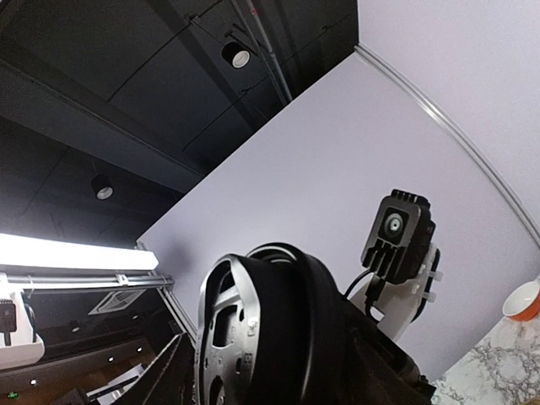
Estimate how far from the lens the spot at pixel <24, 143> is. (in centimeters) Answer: The depth is 197.2 cm.
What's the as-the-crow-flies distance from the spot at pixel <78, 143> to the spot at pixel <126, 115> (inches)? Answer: It's about 26.1 in.
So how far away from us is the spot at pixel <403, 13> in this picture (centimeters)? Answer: The depth is 58.9 cm.
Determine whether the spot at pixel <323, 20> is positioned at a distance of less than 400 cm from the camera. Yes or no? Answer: Yes.
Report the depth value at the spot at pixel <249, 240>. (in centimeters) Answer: It's about 86.4 cm away.
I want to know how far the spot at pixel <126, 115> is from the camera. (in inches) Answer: Around 103.4 in.
